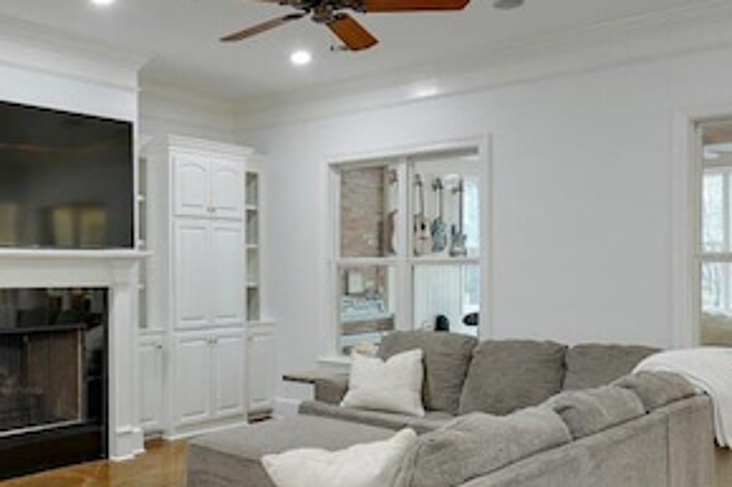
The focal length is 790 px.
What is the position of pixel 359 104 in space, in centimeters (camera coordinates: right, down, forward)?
(-9, -112, 667)

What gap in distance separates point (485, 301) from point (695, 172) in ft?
5.10

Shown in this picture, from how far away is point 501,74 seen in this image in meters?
6.01

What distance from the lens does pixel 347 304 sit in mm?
6886

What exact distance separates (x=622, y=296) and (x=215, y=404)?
10.5 ft

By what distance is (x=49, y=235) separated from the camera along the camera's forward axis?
4.97 meters

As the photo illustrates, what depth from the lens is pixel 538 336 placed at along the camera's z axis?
5764mm

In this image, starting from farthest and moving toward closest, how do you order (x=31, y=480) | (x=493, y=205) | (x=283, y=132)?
(x=283, y=132) > (x=493, y=205) > (x=31, y=480)

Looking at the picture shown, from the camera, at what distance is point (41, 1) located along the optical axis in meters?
4.49

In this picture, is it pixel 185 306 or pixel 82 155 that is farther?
pixel 185 306

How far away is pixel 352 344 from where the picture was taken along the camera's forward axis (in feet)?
22.5

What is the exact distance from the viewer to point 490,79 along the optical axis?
238 inches

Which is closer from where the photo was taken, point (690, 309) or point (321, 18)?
point (321, 18)

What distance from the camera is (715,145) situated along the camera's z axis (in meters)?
5.41

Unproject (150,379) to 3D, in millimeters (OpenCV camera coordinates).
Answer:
(-1712, 1079, 6015)

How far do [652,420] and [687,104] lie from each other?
9.46 ft

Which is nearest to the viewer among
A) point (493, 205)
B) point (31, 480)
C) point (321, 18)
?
point (321, 18)

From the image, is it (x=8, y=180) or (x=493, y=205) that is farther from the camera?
(x=493, y=205)

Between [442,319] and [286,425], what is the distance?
247 cm

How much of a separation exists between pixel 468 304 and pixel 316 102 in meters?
2.15

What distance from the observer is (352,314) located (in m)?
6.88

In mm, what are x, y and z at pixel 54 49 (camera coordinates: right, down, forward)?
(-2091, -1307, 5126)

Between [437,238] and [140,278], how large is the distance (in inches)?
94.0
